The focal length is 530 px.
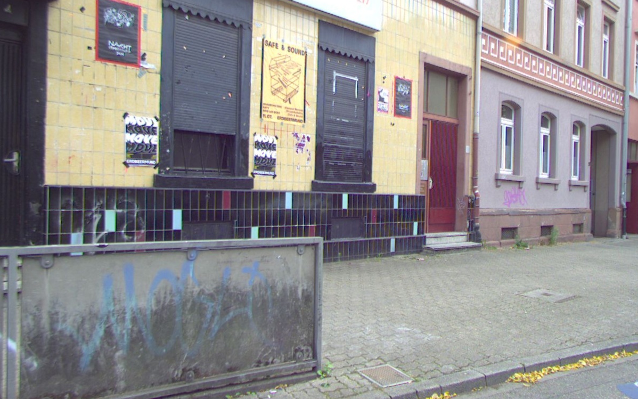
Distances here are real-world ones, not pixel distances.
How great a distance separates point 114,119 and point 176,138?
96 cm

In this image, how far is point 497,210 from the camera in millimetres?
12540

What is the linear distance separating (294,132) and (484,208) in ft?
19.2

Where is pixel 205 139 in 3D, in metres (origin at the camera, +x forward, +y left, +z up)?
(7.45, 1.60, 0.82)

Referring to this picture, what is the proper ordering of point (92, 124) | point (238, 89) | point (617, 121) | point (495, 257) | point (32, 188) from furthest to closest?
point (617, 121) > point (495, 257) > point (238, 89) > point (92, 124) > point (32, 188)

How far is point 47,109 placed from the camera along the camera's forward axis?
5.84 metres

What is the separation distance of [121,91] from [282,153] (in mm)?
2579

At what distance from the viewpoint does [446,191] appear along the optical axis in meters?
11.5

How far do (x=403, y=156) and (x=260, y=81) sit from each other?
358cm

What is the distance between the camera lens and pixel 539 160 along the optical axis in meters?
14.0

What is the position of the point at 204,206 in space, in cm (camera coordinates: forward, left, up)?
(714, 154, -9)

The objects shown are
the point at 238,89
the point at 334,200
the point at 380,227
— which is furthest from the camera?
the point at 380,227

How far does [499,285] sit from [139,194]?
515cm

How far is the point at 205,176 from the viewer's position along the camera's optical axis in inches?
281

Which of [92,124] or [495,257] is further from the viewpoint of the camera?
[495,257]

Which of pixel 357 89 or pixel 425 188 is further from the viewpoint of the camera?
pixel 425 188

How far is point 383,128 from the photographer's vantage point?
32.0 feet

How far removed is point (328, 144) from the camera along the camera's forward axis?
884cm

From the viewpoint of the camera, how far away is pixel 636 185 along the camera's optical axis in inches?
827

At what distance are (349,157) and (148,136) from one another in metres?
3.63

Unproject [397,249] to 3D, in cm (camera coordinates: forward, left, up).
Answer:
(987, -147, -90)

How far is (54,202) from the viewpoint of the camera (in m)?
5.86

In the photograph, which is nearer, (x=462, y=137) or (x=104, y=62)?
(x=104, y=62)
